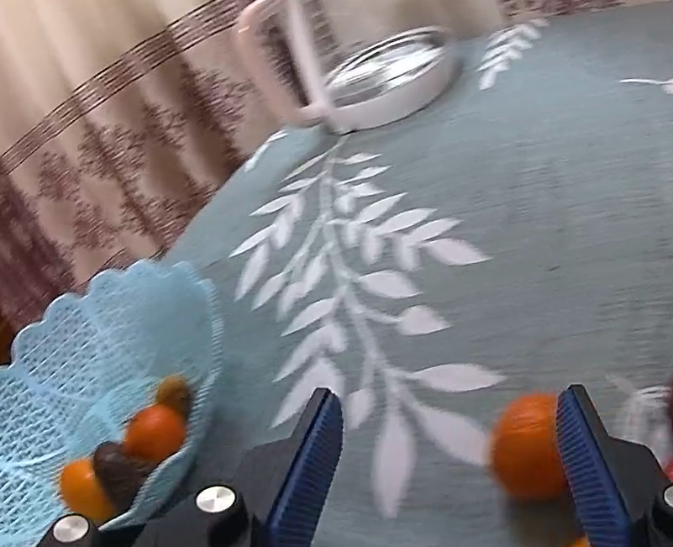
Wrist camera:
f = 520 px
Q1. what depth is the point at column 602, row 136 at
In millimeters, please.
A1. 299mm

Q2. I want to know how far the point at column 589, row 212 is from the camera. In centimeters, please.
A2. 25.9cm

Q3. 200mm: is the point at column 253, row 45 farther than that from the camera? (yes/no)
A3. Yes

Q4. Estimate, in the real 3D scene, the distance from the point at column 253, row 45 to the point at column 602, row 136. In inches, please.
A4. 11.7in

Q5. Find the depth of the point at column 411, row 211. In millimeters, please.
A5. 342mm

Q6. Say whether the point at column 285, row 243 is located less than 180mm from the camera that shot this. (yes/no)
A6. No

